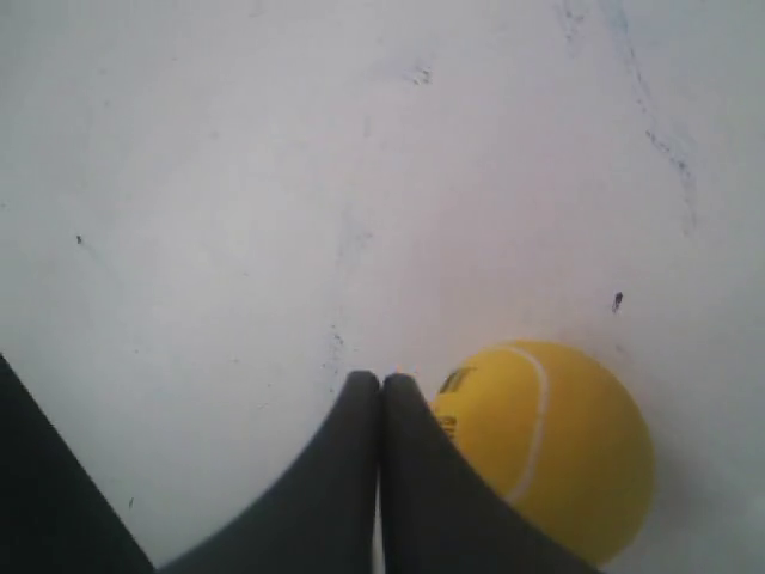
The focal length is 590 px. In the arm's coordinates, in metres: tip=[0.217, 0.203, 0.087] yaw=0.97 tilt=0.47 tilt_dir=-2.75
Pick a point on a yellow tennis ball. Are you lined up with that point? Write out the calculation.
Yellow tennis ball: pixel (540, 419)
Where the gripper would land: (467, 339)
Offset right in the image ≈ 0.029 m
Offset up in the image ≈ -0.005 m
Image right, in the arm's axes = (cos(yaw), sin(yaw)) = (cos(0.97), sin(0.97)) = (0.565, 0.825)
Image up, in the arm's axes = (-sin(yaw), cos(yaw)) = (-0.825, 0.565)
Move = offset right · image right + offset up · image up = 0.029 · (0.565, 0.825) + (-0.005) · (-0.825, 0.565) = (0.021, 0.021) m
New position = tip + move = (0.217, 0.203) + (0.021, 0.021) = (0.238, 0.224) m
Length of the move = √(0.021² + 0.021²) = 0.030 m
Lined up (within 0.02 m)? 0.030 ≥ 0.02, so no
